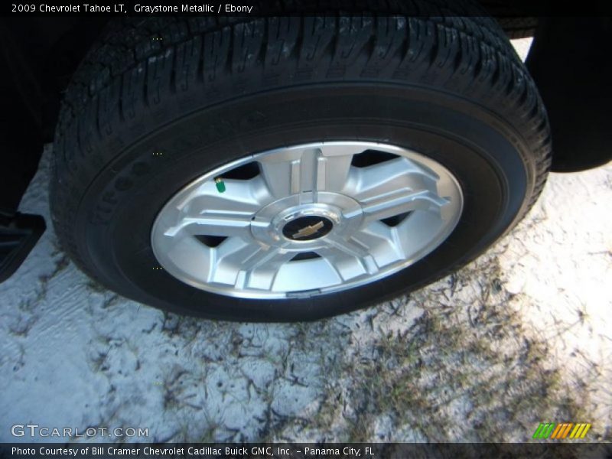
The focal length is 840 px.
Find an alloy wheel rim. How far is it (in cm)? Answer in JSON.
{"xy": [307, 219], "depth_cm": 136.3}
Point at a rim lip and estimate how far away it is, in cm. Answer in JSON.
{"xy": [332, 288], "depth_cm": 150.1}
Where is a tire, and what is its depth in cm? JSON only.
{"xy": [280, 104], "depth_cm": 113.5}
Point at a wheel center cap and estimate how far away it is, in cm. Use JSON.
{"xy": [307, 228], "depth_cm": 138.5}
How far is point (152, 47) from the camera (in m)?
1.14
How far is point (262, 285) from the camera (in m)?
1.48
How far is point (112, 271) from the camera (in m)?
1.34
